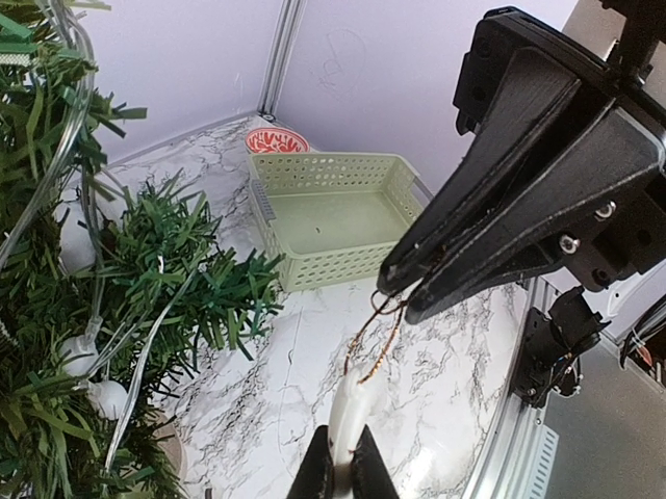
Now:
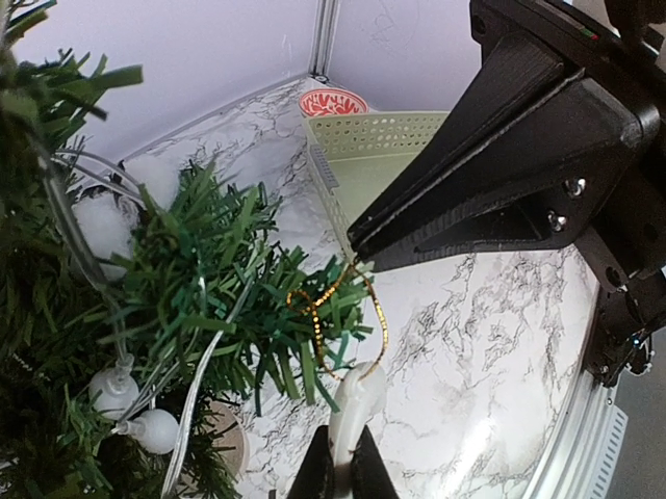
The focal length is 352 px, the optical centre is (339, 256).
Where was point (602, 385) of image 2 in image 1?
[530, 406]
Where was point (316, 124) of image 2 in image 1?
[260, 160]
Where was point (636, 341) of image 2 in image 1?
[564, 365]
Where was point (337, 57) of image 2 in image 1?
[285, 98]
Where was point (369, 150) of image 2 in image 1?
[308, 187]
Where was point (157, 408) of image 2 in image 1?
[110, 380]
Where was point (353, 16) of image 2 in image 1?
[303, 59]
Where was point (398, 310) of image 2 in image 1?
[328, 336]
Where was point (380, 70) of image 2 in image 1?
[324, 112]
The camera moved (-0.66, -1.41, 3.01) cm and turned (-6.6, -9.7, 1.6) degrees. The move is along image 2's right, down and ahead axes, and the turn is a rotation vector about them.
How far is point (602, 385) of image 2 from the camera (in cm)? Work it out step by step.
Match in image 1: (530, 406)
Lens distortion: too large to triangulate
Depth by eye ≈ 37.0 cm
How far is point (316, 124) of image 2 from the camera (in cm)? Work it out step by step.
Match in image 1: (260, 160)
Lens distortion: too large to triangulate
Depth by eye ≈ 46.9 cm
